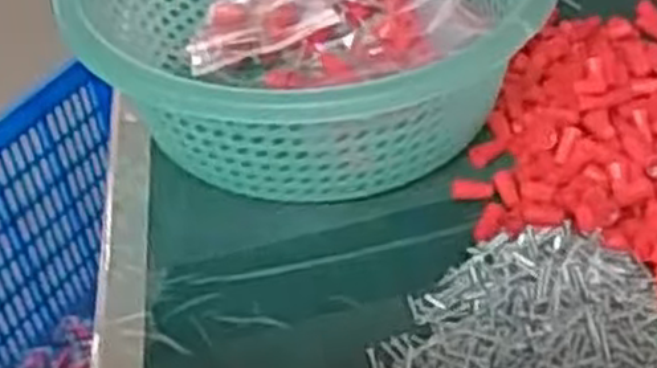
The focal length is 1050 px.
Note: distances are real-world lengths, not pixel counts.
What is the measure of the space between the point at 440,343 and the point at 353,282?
0.218 ft

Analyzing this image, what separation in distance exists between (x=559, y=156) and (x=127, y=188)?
0.246m

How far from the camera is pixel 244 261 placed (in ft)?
1.842

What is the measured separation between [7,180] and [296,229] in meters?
0.996

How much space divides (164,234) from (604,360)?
251 mm

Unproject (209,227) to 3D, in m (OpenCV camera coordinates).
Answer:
(-0.065, 0.024, 0.585)

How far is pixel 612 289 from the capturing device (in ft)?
1.577

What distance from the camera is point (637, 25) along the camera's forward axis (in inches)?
26.51

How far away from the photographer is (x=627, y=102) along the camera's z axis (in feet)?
1.971

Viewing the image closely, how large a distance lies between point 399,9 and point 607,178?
7.44 inches

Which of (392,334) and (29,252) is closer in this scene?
(392,334)

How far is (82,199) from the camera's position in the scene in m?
1.637

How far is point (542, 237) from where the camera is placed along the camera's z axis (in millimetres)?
502

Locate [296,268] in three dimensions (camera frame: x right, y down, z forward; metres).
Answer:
(-0.017, 0.044, 0.554)

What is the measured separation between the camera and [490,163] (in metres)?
0.601

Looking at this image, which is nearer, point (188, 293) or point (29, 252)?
point (188, 293)

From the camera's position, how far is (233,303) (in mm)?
540

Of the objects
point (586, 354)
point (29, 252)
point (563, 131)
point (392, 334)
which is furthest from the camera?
point (29, 252)

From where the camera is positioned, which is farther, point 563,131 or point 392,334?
point 563,131

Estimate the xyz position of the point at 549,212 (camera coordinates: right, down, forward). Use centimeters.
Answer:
(11.6, 1.5, 54.4)

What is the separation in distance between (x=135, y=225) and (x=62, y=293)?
1100 mm

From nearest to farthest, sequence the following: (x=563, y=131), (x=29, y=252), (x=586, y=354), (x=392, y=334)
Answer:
(x=586, y=354) → (x=392, y=334) → (x=563, y=131) → (x=29, y=252)

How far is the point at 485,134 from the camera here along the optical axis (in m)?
0.611
